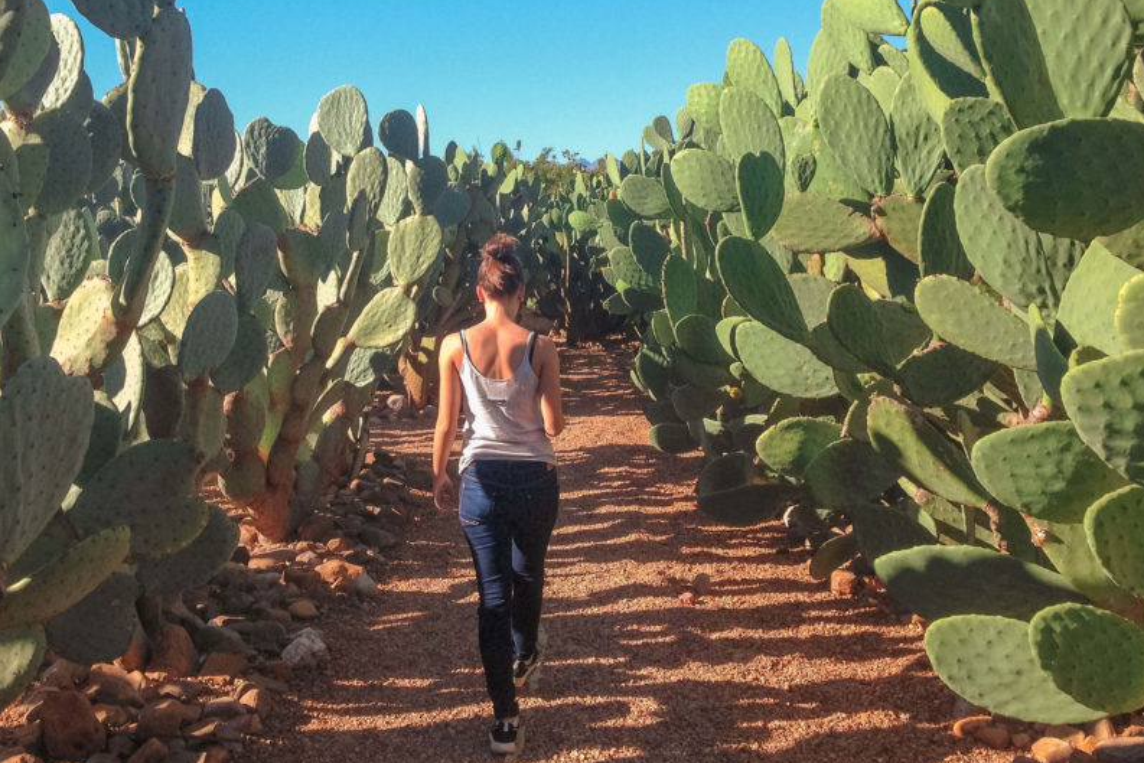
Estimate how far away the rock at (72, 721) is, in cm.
252.9
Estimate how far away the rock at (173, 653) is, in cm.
307.8
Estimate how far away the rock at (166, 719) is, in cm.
266.0
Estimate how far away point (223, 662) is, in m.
3.109
